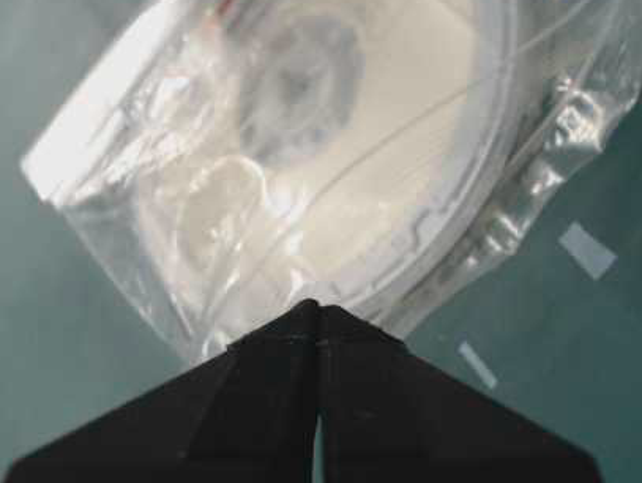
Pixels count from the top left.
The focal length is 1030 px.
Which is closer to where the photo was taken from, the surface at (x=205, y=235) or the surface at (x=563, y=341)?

The surface at (x=563, y=341)

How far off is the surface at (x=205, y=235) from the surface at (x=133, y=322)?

5 cm

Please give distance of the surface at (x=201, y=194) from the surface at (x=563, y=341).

16 cm

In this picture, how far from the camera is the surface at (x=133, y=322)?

40 cm

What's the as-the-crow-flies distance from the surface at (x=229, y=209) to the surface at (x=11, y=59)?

19 cm

